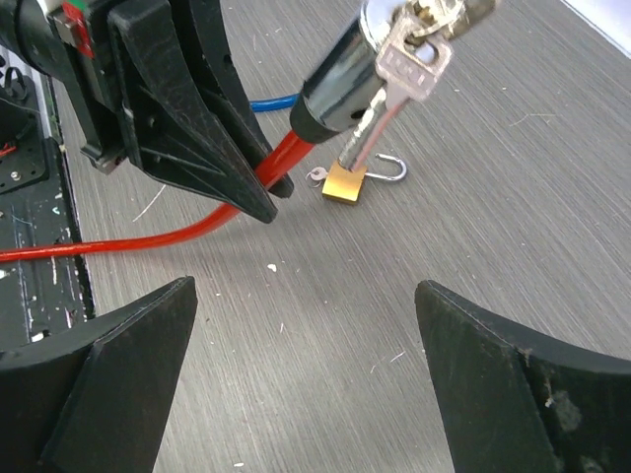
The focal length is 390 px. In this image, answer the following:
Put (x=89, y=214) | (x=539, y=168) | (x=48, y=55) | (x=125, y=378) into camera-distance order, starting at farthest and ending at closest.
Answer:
(x=89, y=214), (x=539, y=168), (x=48, y=55), (x=125, y=378)

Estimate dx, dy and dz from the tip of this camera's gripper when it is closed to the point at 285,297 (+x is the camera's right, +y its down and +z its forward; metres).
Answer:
(-0.023, 0.039, 0.247)

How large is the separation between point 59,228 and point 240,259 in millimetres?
229

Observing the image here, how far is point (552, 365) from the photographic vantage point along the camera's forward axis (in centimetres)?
6.8

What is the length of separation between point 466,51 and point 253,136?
0.435m

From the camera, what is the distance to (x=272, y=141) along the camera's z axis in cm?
48.0

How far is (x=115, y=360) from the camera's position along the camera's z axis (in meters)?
0.090

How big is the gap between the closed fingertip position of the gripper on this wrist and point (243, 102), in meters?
0.106

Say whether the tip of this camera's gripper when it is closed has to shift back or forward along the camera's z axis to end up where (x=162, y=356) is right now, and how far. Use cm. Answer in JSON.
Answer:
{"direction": "back", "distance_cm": 3.2}

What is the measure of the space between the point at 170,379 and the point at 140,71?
117 millimetres

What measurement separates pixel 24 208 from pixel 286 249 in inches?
13.20

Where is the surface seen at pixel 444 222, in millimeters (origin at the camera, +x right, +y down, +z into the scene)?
(143, -20, 413)

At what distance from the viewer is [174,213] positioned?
17.73 inches

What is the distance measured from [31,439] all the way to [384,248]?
366mm

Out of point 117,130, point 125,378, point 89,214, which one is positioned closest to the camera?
point 125,378

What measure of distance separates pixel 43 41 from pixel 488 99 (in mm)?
464

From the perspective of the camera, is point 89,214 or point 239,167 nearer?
point 239,167

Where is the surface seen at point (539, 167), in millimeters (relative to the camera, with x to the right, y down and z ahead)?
(257, -83, 430)

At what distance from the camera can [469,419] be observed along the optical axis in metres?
0.100

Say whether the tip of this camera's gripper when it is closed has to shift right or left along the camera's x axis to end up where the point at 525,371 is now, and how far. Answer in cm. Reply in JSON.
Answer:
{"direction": "right", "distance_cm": 4.4}

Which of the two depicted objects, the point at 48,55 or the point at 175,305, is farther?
the point at 48,55

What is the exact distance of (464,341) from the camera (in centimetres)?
10.3

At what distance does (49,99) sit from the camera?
551 mm

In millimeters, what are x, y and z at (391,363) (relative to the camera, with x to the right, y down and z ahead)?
(76, 114, 360)

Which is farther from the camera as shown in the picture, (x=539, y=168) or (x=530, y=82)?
(x=530, y=82)

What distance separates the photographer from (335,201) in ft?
1.430

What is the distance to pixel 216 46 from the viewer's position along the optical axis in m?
0.179
